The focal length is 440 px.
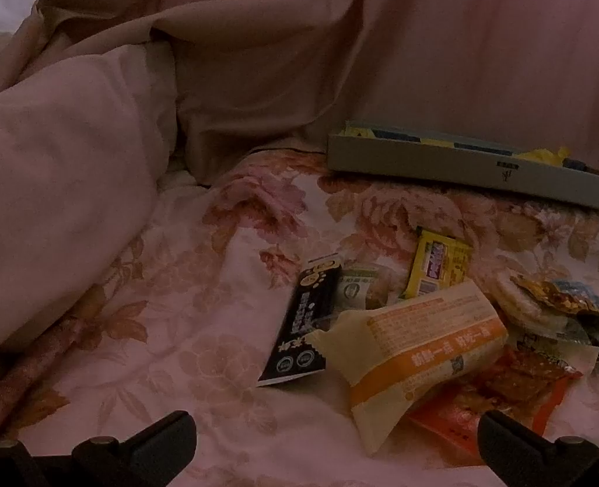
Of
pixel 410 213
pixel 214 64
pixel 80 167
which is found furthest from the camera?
pixel 214 64

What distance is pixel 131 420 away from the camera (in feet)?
0.692

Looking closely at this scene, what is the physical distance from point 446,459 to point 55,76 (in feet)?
1.272

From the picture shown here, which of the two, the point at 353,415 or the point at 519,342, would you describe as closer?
the point at 353,415

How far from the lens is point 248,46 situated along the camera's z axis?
19.04 inches

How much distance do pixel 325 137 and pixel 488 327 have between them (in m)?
0.419

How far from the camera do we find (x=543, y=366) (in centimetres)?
27.5

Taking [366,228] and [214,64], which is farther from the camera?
[214,64]

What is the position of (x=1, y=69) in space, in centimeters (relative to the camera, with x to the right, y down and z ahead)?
(-31.2, -19.5, 35.3)

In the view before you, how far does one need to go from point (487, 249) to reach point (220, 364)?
0.292 metres

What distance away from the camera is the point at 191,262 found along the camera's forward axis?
1.315 ft

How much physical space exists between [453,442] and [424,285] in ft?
0.535

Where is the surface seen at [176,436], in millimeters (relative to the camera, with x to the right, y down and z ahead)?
(-36, 53, 112)

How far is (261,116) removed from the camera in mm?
553

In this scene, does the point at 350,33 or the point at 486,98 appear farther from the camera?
the point at 486,98

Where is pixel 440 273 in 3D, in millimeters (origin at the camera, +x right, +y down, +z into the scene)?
(123, 24, 372)

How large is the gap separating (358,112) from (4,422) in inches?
24.03

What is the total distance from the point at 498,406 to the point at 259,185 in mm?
304

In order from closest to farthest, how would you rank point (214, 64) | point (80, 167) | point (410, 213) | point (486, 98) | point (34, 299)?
point (34, 299), point (80, 167), point (410, 213), point (214, 64), point (486, 98)

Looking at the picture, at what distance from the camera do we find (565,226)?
0.404m

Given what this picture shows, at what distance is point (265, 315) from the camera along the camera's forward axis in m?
0.332

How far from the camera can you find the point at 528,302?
11.54 inches

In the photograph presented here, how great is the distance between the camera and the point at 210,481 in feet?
0.649
